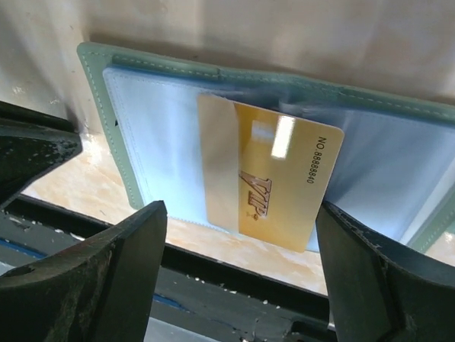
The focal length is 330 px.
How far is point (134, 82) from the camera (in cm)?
12.8
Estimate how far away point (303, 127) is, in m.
0.118
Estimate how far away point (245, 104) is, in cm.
11.9
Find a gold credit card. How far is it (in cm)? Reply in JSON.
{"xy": [288, 145], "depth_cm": 12.5}
